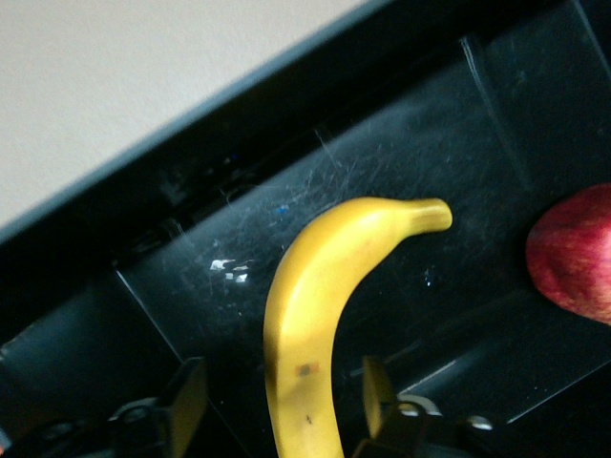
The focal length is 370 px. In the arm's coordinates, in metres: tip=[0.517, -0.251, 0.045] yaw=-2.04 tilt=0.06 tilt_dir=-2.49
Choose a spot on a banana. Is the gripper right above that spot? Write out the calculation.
Banana: pixel (315, 315)
Going straight down, the gripper lands at: (285, 372)
Gap right in the image ~ 0.014 m
Gap up in the image ~ 0.026 m
Image right, in the arm's axes = (cos(yaw), sin(yaw)) = (cos(-2.04), sin(-2.04)) = (-0.452, -0.892)
Image up, in the arm's axes = (-sin(yaw), cos(yaw)) = (0.892, -0.452)
Move = gap right * image right + gap up * image up = 0.014 * (-0.452, -0.892) + 0.026 * (0.892, -0.452) = (0.017, -0.024) m
New position = tip + move = (0.517, -0.251) + (0.017, -0.024) = (0.534, -0.275) m
Distance to move = sqrt(0.017**2 + (-0.024)**2) = 0.029 m
Lined up (within 0.02 m)? 0.029 >= 0.02, so no
